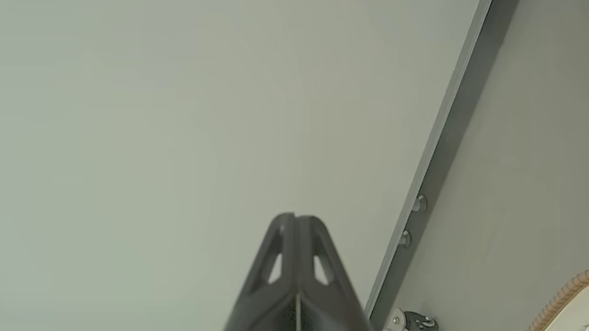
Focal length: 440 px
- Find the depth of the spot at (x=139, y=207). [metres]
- 0.773 metres
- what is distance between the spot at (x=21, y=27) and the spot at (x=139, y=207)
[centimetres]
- 33.3 centimetres
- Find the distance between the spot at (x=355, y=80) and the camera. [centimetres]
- 71.5 centimetres
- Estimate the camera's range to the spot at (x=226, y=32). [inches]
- 25.7 inches
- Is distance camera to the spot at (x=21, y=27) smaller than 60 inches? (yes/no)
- yes
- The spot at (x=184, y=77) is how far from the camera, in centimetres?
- 67.6 centimetres
